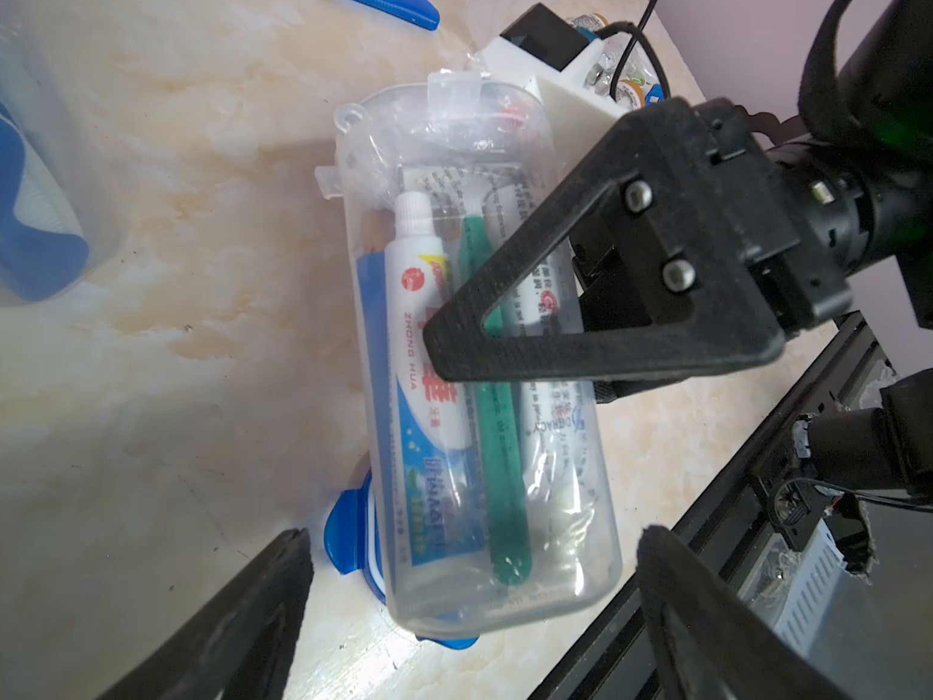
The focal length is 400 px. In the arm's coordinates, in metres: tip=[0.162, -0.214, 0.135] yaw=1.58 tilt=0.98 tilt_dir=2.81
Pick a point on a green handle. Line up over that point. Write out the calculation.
Green handle: pixel (503, 478)
Where the gripper would land: (463, 551)
Offset right in the picture ≈ 0.007 m
Offset up in the picture ≈ 0.015 m
Picture right, in the arm's axes = (cos(yaw), sin(yaw)) = (cos(1.58), sin(1.58)) = (-0.009, 1.000)
Picture up, in the arm's axes = (-sin(yaw), cos(yaw)) = (-1.000, -0.009)
Move = offset right × picture right + offset up × picture up = 0.007 × (-0.009, 1.000) + 0.015 × (-1.000, -0.009) = (-0.015, 0.007) m
Target = tip + move = (0.162, -0.214) + (-0.015, 0.007) = (0.147, -0.207) m
Length of the move = √((-0.015)² + 0.007²) = 0.017 m
Already lined up (within 0.02 m)? 0.017 < 0.02, so yes
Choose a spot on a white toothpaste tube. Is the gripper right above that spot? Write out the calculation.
White toothpaste tube: pixel (422, 367)
Where the gripper would land: (463, 551)
Offset right in the picture ≈ -0.015 m
Offset up in the picture ≈ 0.040 m
Picture right, in the arm's axes = (cos(yaw), sin(yaw)) = (cos(1.58), sin(1.58)) = (-0.009, 1.000)
Picture up, in the arm's axes = (-sin(yaw), cos(yaw)) = (-1.000, -0.009)
Move = offset right × picture right + offset up × picture up = -0.015 × (-0.009, 1.000) + 0.040 × (-1.000, -0.009) = (-0.040, -0.015) m
Target = tip + move = (0.162, -0.214) + (-0.040, -0.015) = (0.122, -0.229) m
Length of the move = √((-0.040)² + (-0.015)²) = 0.043 m
Lined up (within 0.02 m)? 0.043 ≥ 0.02, so no
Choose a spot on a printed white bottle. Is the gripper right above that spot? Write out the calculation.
Printed white bottle: pixel (550, 415)
Where the gripper would land: (463, 551)
Offset right in the picture ≈ 0.017 m
Offset up in the picture ≈ 0.030 m
Picture right, in the arm's axes = (cos(yaw), sin(yaw)) = (cos(1.58), sin(1.58)) = (-0.009, 1.000)
Picture up, in the arm's axes = (-sin(yaw), cos(yaw)) = (-1.000, -0.009)
Move = offset right × picture right + offset up × picture up = 0.017 × (-0.009, 1.000) + 0.030 × (-1.000, -0.009) = (-0.030, 0.017) m
Target = tip + move = (0.162, -0.214) + (-0.030, 0.017) = (0.132, -0.197) m
Length of the move = √((-0.030)² + 0.017²) = 0.034 m
Lined up (within 0.02 m)? 0.034 ≥ 0.02, so no
